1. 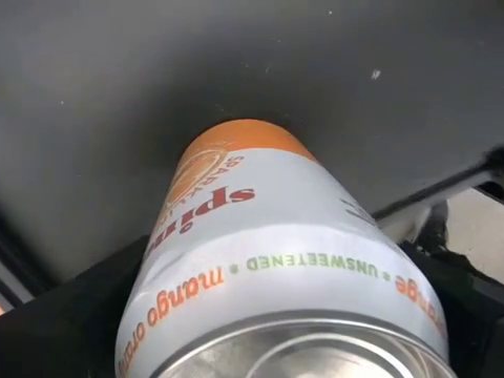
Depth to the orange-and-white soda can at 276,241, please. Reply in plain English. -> Roughly 63mm.
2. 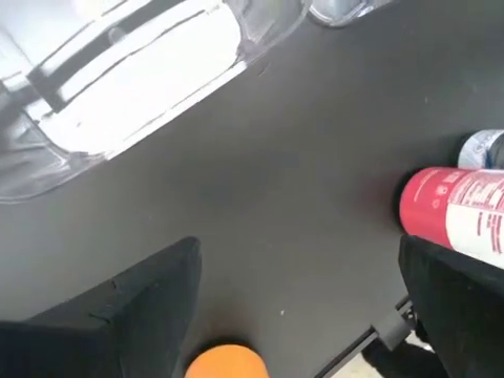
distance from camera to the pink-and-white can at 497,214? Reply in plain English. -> 191mm or so.
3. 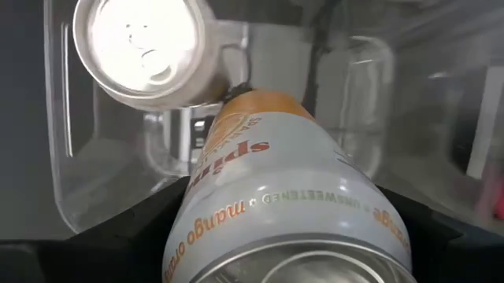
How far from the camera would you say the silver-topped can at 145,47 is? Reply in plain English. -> Somewhere near 125mm.
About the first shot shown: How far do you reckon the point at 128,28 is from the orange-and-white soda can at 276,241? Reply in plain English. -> My estimate is 141mm.
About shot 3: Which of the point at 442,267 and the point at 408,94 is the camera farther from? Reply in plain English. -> The point at 408,94.
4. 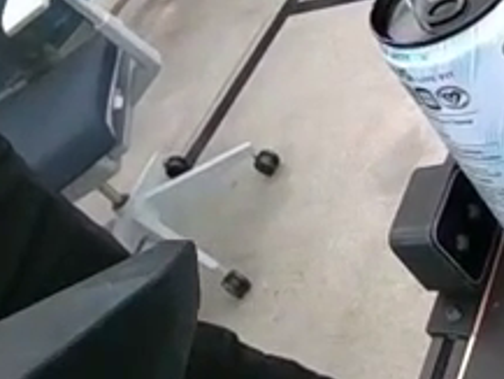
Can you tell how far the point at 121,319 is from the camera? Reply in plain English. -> Around 87mm.
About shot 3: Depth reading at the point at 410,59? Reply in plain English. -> It's roughly 269mm from the lens.
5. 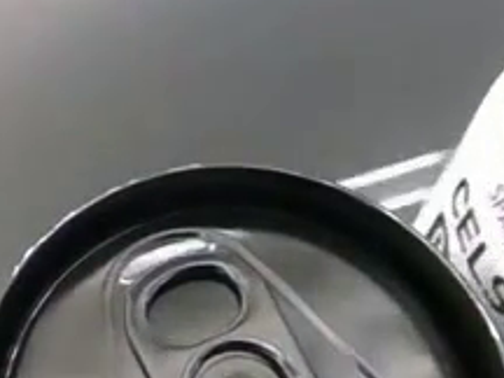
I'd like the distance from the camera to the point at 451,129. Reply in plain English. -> Looks like 312mm.
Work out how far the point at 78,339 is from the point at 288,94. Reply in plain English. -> About 239mm apart.
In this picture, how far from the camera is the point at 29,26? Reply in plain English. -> Looks like 322mm.
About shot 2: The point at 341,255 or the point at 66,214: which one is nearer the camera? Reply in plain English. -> Looks like the point at 66,214.
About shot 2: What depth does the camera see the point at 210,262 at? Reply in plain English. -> Depth: 281mm.
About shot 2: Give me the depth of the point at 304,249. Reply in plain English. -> It's roughly 297mm from the lens.
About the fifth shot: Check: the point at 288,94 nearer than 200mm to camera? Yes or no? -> No
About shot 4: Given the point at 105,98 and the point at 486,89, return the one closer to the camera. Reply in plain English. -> It looks like the point at 486,89 is nearer.
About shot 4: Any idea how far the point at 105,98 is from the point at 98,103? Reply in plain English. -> Roughly 24mm in a straight line.
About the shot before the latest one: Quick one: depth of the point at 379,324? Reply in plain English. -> It's roughly 1447mm from the lens.
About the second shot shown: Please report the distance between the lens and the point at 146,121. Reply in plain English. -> The point at 146,121 sits about 250mm away.
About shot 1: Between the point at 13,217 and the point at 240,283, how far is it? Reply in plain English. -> Around 187mm, point to point.
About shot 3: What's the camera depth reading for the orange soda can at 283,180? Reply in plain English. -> Depth: 62mm.
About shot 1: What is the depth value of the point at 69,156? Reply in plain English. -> 178mm or so.
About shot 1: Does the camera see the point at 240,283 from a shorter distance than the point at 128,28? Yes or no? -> Yes
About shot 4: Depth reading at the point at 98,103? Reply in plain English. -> Somewhere near 1614mm.
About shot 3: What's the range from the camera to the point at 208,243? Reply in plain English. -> Maybe 58mm.
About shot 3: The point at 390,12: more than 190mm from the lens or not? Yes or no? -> Yes
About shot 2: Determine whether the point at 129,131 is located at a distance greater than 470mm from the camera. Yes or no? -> No
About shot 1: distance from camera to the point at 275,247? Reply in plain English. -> 63mm from the camera.
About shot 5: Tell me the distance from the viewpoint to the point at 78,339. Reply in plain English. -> It's 84mm away.
